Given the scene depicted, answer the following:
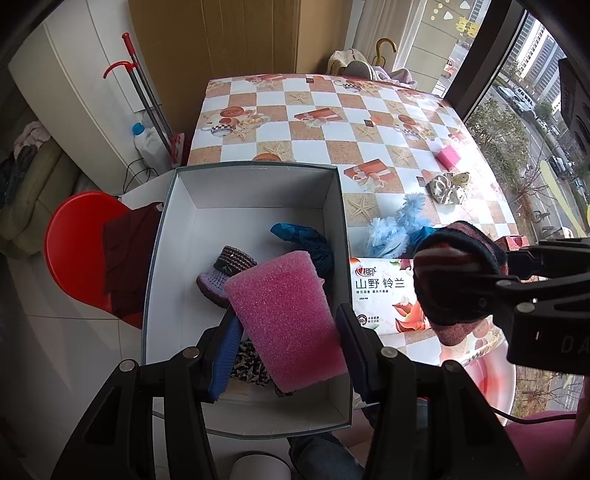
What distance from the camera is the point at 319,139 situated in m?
0.40

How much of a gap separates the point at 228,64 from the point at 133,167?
65.9 cm

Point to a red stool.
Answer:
(74, 251)

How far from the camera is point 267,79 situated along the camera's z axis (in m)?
0.46

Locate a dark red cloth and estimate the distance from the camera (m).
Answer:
(129, 258), 0.528 m

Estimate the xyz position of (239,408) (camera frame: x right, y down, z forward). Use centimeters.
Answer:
(-6.0, 18.6, 21.9)

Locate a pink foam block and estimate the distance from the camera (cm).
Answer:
(286,319), 10.4 cm

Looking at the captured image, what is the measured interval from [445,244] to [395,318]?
0.16 meters

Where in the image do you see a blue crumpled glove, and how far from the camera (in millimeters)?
(306, 242), 283 millimeters

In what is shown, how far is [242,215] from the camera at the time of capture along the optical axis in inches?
13.10

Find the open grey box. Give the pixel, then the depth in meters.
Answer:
[159,258], 0.217 meters

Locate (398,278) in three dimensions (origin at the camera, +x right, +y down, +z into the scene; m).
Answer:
(0.129, 0.031, 0.247)

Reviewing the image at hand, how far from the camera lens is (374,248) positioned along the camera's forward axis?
294 millimetres

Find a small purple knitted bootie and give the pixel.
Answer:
[225, 273]

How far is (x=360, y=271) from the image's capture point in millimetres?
249

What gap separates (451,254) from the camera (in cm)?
9.4

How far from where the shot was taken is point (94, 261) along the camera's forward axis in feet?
1.52

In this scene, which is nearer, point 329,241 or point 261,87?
point 329,241

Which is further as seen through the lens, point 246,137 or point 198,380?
point 246,137

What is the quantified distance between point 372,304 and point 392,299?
25 millimetres

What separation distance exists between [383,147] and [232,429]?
51.7 centimetres

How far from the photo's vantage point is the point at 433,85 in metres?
2.58
